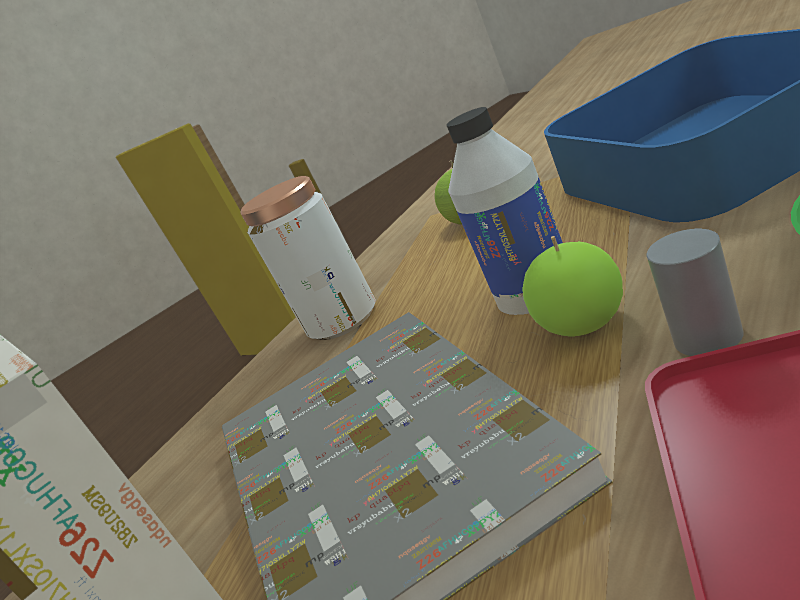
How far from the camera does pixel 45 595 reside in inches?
10.61

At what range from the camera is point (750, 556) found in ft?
0.839

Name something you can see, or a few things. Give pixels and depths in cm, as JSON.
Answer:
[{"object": "cylinder", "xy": [695, 291], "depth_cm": 35.1}, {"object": "bin", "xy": [682, 112], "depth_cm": 71.0}]

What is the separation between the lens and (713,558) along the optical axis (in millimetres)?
261

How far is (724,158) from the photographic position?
482 millimetres

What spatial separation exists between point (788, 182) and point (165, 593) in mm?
496

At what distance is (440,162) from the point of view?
4.030 metres

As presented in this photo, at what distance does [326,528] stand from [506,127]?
78.2 cm

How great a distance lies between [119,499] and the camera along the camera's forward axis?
28.5 centimetres

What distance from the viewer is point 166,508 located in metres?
0.475

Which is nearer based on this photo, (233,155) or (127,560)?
(127,560)

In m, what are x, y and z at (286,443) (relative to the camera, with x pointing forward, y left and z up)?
(0.442, 0.076, -0.096)

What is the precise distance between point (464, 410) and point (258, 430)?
0.166 m

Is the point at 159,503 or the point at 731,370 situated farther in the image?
the point at 159,503

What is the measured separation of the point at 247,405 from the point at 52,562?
0.293 meters

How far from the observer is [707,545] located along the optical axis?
0.877 ft

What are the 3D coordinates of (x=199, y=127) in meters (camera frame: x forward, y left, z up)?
(2.388, 0.722, 0.621)
